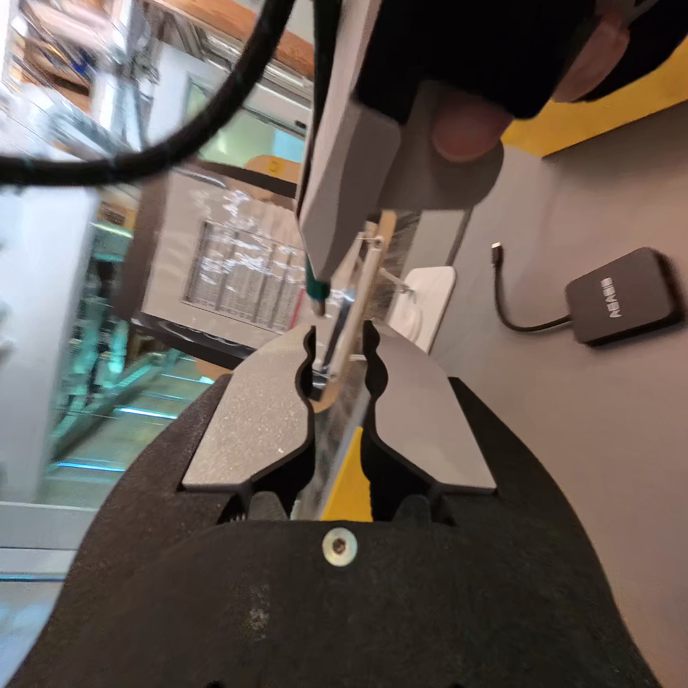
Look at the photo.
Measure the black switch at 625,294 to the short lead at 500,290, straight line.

13.7 cm

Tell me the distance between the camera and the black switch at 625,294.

21.4 cm

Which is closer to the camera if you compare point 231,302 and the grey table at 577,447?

the grey table at 577,447

